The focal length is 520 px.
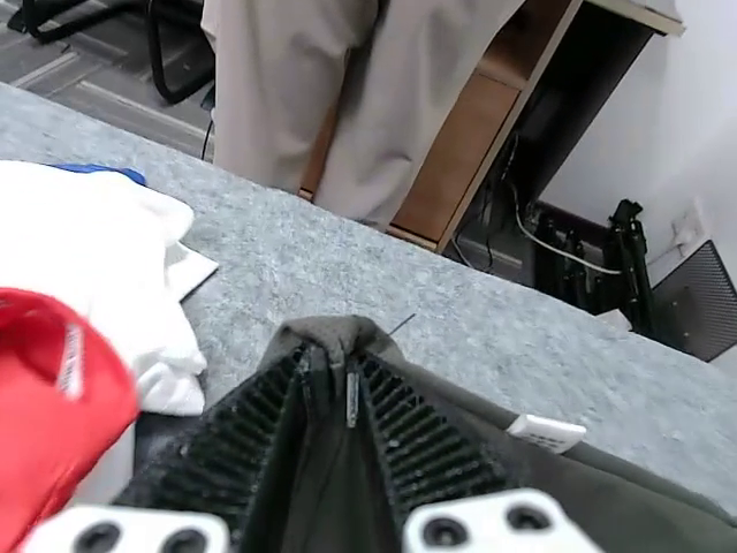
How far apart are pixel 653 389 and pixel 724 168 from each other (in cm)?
87.5

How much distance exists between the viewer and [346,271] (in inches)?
12.33

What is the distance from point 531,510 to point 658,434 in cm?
24.6

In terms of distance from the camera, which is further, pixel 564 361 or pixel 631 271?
pixel 631 271

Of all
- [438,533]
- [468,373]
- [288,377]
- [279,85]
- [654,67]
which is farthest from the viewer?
[654,67]

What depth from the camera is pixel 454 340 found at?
0.293 metres

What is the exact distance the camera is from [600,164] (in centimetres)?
120.4

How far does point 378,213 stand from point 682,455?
0.465m

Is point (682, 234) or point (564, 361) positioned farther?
point (682, 234)

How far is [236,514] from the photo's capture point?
0.079m

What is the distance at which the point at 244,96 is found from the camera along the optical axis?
1.904 ft

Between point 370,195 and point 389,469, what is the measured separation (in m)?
0.585

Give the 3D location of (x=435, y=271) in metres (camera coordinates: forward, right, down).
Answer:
(0.327, 0.051, 0.001)

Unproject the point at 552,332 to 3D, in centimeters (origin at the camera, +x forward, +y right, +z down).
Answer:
(31.1, 11.7, 3.7)

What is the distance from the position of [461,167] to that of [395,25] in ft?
1.310

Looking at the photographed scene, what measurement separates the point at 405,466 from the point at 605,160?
126.9cm

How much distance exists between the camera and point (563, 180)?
1.285 meters

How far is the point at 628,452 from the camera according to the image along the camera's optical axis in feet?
0.867

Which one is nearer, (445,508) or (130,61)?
(445,508)

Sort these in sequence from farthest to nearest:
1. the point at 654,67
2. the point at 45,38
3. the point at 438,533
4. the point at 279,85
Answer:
the point at 45,38 > the point at 654,67 > the point at 279,85 > the point at 438,533

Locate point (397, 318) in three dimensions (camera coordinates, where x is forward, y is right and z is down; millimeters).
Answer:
(296, 25, 27)

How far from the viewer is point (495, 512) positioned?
0.243 ft

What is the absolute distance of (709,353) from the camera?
881mm
